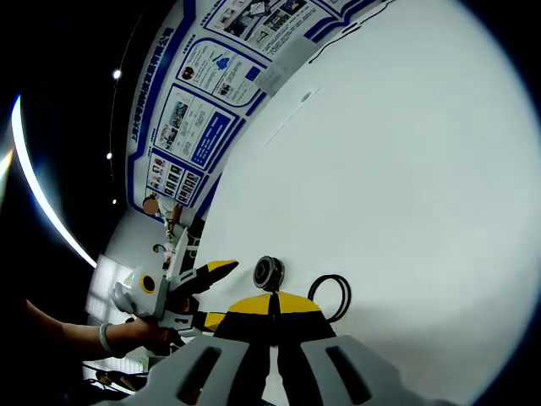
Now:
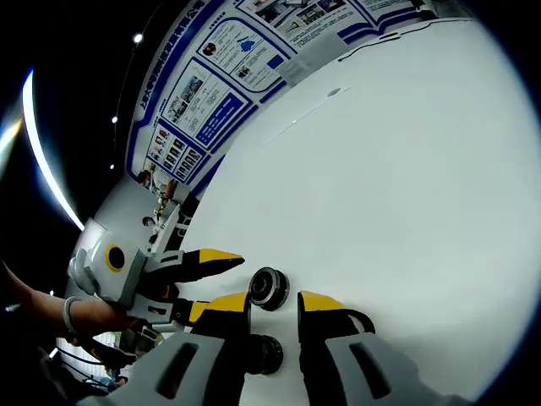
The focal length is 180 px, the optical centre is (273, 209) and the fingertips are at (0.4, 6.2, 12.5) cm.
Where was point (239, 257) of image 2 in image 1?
[234, 261]
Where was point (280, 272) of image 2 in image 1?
[276, 259]
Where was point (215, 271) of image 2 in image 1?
[220, 277]
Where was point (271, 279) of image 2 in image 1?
[268, 265]
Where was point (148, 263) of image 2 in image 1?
[171, 284]
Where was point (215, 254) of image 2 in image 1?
[219, 263]
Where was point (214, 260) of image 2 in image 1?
[218, 267]
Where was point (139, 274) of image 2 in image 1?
[165, 294]
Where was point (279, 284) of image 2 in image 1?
[275, 267]
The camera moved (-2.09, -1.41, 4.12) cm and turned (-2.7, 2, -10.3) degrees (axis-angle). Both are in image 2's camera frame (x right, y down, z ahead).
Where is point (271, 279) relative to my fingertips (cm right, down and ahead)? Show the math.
Same point in image 1: (268, 265)
Lens distortion: too large to triangulate
Depth ≈ 16.0 cm
Right of the camera ≈ -0.2 cm
Down from the camera ≈ 6.6 cm
From the fingertips = (right, down, depth) - fingertips = (-0.2, 6.6, 16.0) - (0.4, 6.2, 12.5) = (-0.6, 0.4, 3.5) cm
Between the fingers? no
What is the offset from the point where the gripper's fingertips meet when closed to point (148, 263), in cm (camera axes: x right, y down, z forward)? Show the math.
Same point in image 1: (171, 284)
Lens distortion: too large to triangulate
Depth ≈ 16.8 cm
Right of the camera ≈ -14.9 cm
Down from the camera ≈ 6.5 cm
From the fingertips = (right, down, depth) - fingertips = (-14.9, 6.5, 16.8) - (0.4, 6.2, 12.5) = (-15.3, 0.3, 4.3) cm
Between the fingers? no
